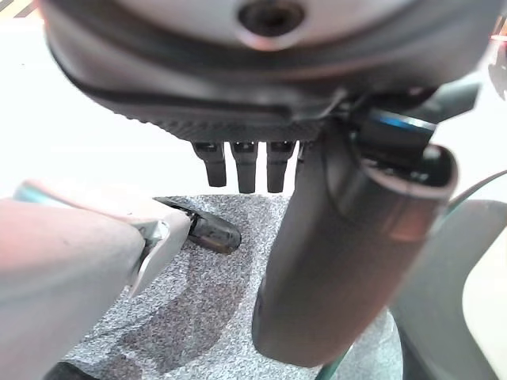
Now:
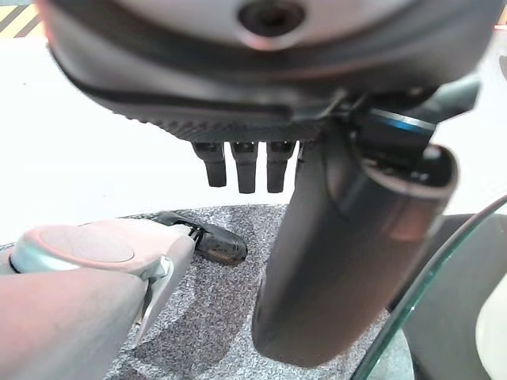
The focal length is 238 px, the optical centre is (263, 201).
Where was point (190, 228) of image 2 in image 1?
[185, 212]
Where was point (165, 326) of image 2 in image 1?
[157, 311]
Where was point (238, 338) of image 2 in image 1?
[230, 325]
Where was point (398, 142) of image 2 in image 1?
on the gripper
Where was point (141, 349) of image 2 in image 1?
[131, 334]
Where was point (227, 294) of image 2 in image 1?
[220, 282]
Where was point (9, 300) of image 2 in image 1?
[15, 225]
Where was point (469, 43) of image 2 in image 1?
on the gripper
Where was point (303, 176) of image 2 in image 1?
on the gripper
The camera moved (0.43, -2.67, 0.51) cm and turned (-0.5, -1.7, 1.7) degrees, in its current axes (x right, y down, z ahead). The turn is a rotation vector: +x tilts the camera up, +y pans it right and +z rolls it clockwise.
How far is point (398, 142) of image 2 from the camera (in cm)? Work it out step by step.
Match in image 1: it moves with the camera, so can't triangulate
Estimated depth ≈ 5.5 cm
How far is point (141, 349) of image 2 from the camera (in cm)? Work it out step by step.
Match in image 1: (131, 334)
Lens distortion: small
Without the rotation = (131, 334) rotated by (0.5, 1.7, -1.7) degrees = (145, 333)
Disparity in y = 333 − 349 = -16 px
Pixels from centre = 333 − 201 = 132 px
Depth = (focal length × move down − pixels from centre × move ahead) / disparity = (238 × (-2.67) − 132 × 0.51) / (-16) = (-635.46 − 67.32) / (-16) = -702.78 / (-16) = 43.9 cm
